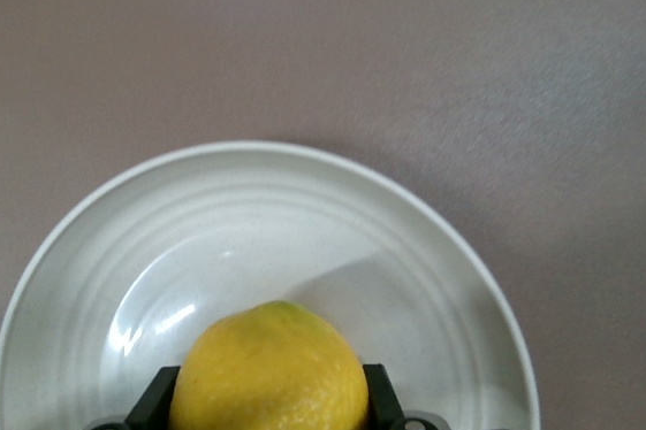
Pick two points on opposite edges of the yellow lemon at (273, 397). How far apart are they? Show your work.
Physical size ≈ 5.6 cm
Edges: (173, 397), (367, 397)
Size in pixels = 367 - 173 = 194 px
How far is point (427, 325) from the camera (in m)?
0.165
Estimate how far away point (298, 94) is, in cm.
18.0
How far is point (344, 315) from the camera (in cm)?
17.2
